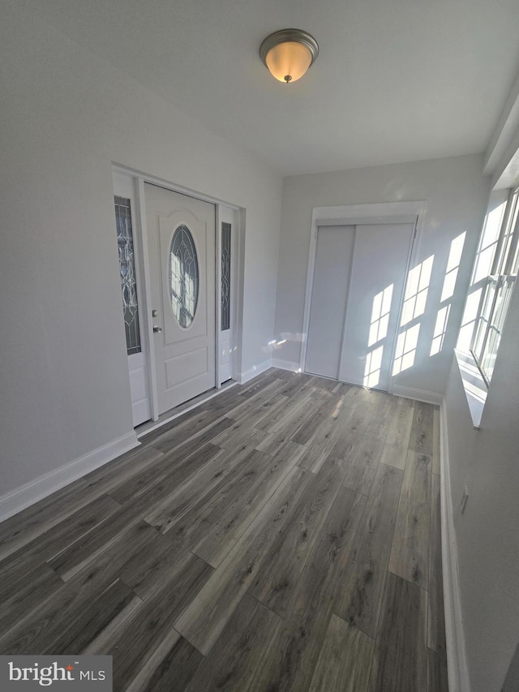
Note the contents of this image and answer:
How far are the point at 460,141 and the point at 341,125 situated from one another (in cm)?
113

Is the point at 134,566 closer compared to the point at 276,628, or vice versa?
the point at 276,628

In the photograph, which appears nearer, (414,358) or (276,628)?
(276,628)

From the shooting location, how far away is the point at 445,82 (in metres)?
1.75

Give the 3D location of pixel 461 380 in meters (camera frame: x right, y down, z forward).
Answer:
(1.57, 0.26, 2.15)

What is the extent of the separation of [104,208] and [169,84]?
0.97 m

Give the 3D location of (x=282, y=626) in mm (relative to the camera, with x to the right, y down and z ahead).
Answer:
(98, 1195, 1180)

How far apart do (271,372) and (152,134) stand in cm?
299

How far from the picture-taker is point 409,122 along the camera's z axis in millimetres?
2215

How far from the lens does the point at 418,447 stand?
8.06 feet

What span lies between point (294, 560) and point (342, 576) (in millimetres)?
244

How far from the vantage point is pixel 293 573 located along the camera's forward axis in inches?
55.1

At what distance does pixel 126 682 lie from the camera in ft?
3.28

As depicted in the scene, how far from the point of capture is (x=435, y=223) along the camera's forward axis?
2963 mm

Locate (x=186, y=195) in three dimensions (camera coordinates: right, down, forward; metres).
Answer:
(-0.68, -1.38, 2.56)

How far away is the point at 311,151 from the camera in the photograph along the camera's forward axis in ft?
9.35

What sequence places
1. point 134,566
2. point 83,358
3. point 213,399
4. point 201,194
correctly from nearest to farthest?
point 134,566, point 83,358, point 201,194, point 213,399

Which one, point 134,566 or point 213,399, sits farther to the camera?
point 213,399

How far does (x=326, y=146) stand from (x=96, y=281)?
2.48 m

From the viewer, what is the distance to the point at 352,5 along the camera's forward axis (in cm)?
128

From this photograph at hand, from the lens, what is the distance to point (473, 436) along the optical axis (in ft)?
5.05

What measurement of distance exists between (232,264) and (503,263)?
8.26ft

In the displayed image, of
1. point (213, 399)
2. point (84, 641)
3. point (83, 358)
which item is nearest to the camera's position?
point (84, 641)
